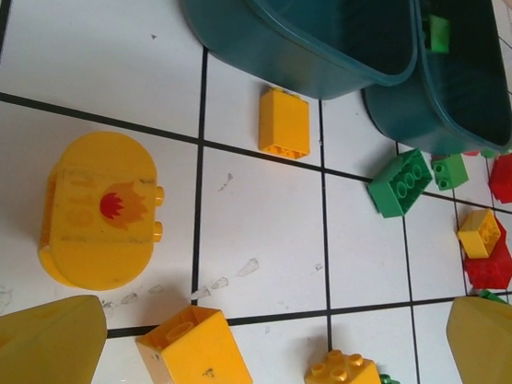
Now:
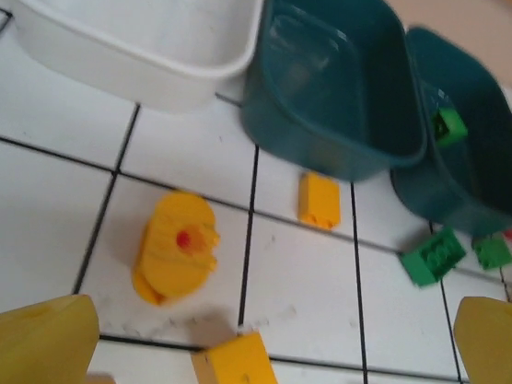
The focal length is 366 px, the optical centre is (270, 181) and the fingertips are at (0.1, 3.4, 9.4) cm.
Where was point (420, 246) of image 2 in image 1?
[388, 172]
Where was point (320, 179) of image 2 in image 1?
[286, 98]
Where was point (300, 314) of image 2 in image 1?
[263, 267]
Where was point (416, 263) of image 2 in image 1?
[384, 193]
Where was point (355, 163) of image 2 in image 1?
[332, 79]
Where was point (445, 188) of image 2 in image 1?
[426, 111]
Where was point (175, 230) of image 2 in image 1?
[98, 195]
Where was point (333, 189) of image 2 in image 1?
[303, 112]
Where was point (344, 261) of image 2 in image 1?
[310, 197]
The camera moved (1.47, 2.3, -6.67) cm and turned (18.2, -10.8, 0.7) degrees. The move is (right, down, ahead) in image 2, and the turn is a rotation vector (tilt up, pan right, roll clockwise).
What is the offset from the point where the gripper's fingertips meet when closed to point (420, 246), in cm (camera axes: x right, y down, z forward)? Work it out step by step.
In image 1: (388, 172)
Lens distortion: small
Corrected for the turn = (388, 172) rotated by (-18.2, 10.8, -0.7) degrees = (479, 294)
Parallax in x = 479 − 420 = 59 px
Pixels from centre = 479 − 270 = 209 px
Depth = (focal length × move right − pixels from centre × move ahead) ÷ parallax = (366 × 1.47 − 209 × (-6.67)) ÷ 59 = (538.02 − (-1394.03)) ÷ 59 = 1932.05 ÷ 59 = 32.7 cm
Right of the camera = (x − centre x) × depth ÷ focal length = (420 − 270) × 32.7 ÷ 366 = 13.4 cm
Down from the camera = (y − centre y) × depth ÷ focal length = (246 − 181) × 32.7 ÷ 366 = 5.8 cm
From the fingertips = (right, down, depth) − fingertips = (13.4, 5.8, 32.7) − (0.1, 3.4, 9.4) = (13.3, 2.4, 23.3) cm
Would closing now pinch that exact spot? no
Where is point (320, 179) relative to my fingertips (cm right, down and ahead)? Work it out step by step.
In image 1: (286, 98)
Lens distortion: small
Corrected for the turn = (286, 98) rotated by (-18.2, 10.8, -0.7) degrees = (356, 215)
Parallax in x = 356 − 320 = 36 px
Pixels from centre = 356 − 270 = 86 px
Depth = (focal length × move right − pixels from centre × move ahead) ÷ parallax = (366 × 1.47 − 86 × (-6.67)) ÷ 36 = (538.02 − (-573.62)) ÷ 36 = 1111.64 ÷ 36 = 30.9 cm
Right of the camera = (x − centre x) × depth ÷ focal length = (320 − 270) × 30.9 ÷ 366 = 4.2 cm
Down from the camera = (y − centre y) × depth ÷ focal length = (179 − 181) × 30.9 ÷ 366 = -0.2 cm
From the fingertips = (right, down, depth) − fingertips = (4.2, -0.2, 30.9) − (0.1, 3.4, 9.4) = (4.1, -3.6, 21.5) cm
Would closing now pinch that exact spot? no
